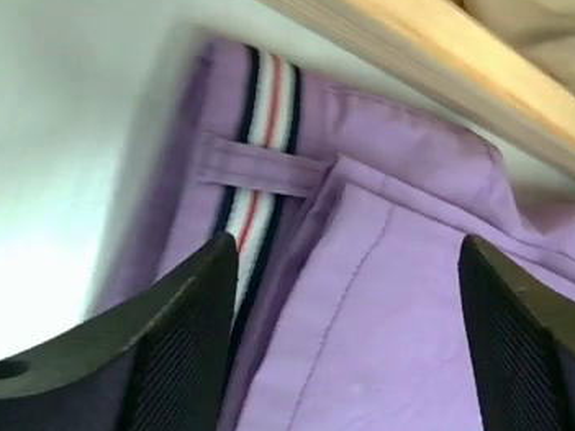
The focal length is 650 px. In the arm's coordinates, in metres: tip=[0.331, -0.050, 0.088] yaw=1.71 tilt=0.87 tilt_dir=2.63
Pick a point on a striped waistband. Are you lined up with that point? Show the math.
Striped waistband: pixel (264, 131)
Spot straight below the gripper: (267, 218)
Gap right in the image ~ 0.004 m
Gap up in the image ~ 0.024 m
Image right, in the arm's axes = (cos(yaw), sin(yaw)) = (cos(1.71), sin(1.71)) = (-0.139, 0.990)
Image up, in the arm's axes = (-sin(yaw), cos(yaw)) = (-0.990, -0.139)
Move = gap right * image right + gap up * image up = 0.004 * (-0.139, 0.990) + 0.024 * (-0.990, -0.139) = (-0.024, 0.001) m
Target = tip + move = (0.331, -0.050) + (-0.024, 0.001) = (0.307, -0.049) m
Distance to move = sqrt((-0.024)**2 + 0.001**2) = 0.024 m
Lined up (within 0.02 m)? 0.024 >= 0.02, so no
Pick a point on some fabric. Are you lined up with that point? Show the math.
Fabric: pixel (375, 403)
Spot straight below the gripper: (267, 218)
Gap right in the image ~ 0.043 m
Gap up in the image ~ -0.075 m
Image right, in the arm's axes = (cos(yaw), sin(yaw)) = (cos(1.71), sin(1.71)) = (-0.139, 0.990)
Image up, in the arm's axes = (-sin(yaw), cos(yaw)) = (-0.990, -0.139)
Move = gap right * image right + gap up * image up = 0.043 * (-0.139, 0.990) + (-0.075) * (-0.990, -0.139) = (0.068, 0.053) m
Target = tip + move = (0.331, -0.050) + (0.068, 0.053) = (0.399, 0.003) m
Distance to move = sqrt(0.068**2 + 0.053**2) = 0.086 m
Lined up (within 0.02 m)? 0.086 >= 0.02, so no
